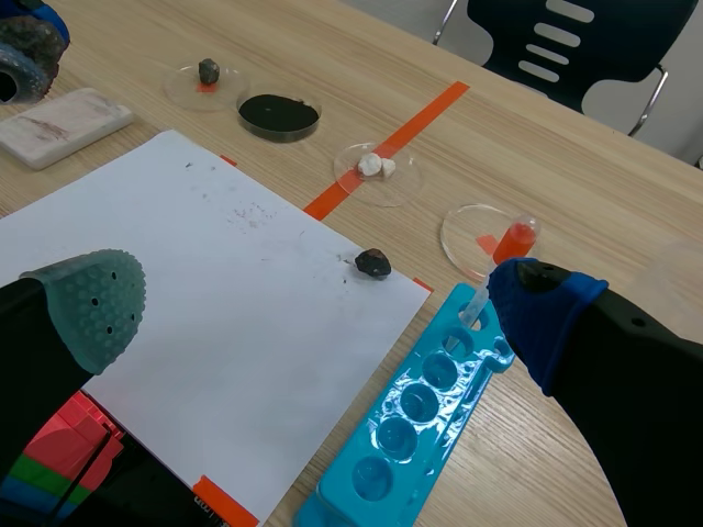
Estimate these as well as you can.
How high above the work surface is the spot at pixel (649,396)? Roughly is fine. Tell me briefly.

It's 22 centimeters up.

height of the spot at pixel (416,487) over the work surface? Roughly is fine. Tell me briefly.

Its height is 7 centimeters.

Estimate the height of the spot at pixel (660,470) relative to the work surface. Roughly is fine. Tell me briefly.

It's 22 centimeters up.

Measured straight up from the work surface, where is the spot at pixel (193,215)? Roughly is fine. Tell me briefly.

Its height is 0 centimeters.

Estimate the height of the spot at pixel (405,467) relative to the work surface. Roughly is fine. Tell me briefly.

Its height is 7 centimeters.

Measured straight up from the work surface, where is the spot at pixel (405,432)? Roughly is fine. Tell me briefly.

It's 7 centimeters up.

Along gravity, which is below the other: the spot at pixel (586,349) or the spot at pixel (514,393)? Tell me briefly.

It's the spot at pixel (514,393).

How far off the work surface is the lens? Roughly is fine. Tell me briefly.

It's 28 centimeters up.

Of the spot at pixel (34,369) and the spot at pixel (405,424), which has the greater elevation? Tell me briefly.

The spot at pixel (34,369) is higher.

